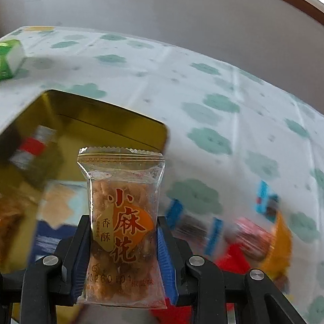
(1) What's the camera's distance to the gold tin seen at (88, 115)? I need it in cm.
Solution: 25.0 cm
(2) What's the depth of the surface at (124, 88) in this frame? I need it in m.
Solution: 0.326 m
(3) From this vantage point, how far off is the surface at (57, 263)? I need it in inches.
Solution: 2.6 in
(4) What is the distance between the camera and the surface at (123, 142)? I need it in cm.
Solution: 25.9 cm
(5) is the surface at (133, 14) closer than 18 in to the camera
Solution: no
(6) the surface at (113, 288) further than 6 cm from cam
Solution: yes
